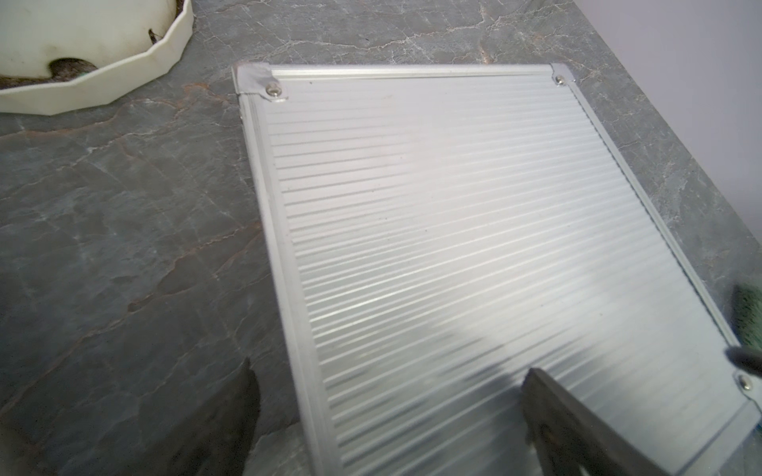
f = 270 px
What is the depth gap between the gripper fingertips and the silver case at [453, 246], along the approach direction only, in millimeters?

35 mm

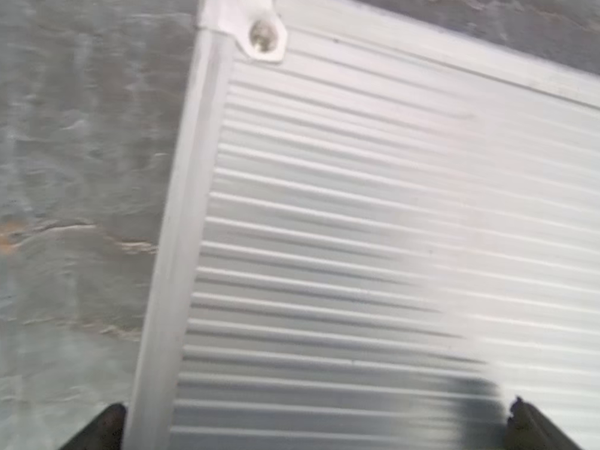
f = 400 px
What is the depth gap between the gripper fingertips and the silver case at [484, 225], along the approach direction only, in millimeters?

19 mm

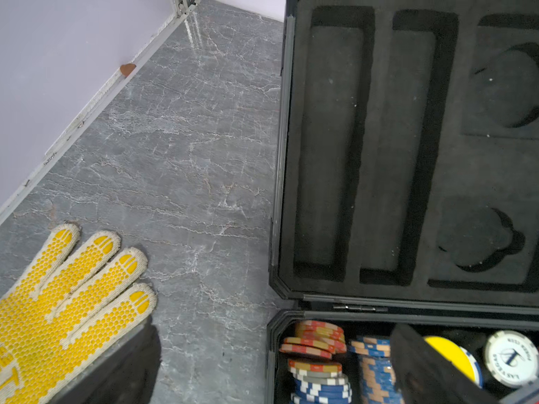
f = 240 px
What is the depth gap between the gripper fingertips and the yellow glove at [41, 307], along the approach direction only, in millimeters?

89 mm

